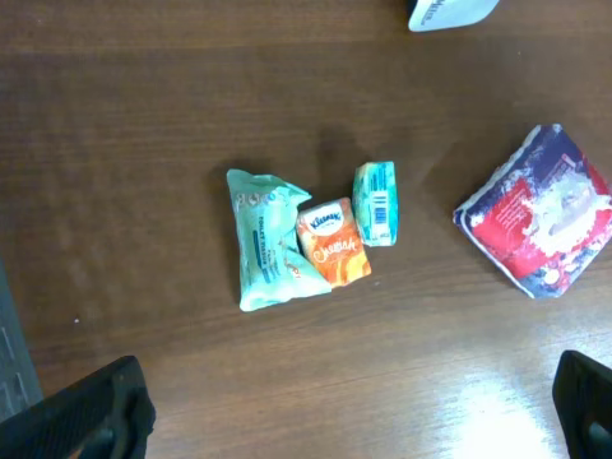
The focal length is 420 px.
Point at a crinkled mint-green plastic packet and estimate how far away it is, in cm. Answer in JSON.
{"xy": [279, 276], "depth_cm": 35.4}
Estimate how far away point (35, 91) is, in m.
0.350
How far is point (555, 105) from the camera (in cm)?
45.4
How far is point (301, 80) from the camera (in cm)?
39.7
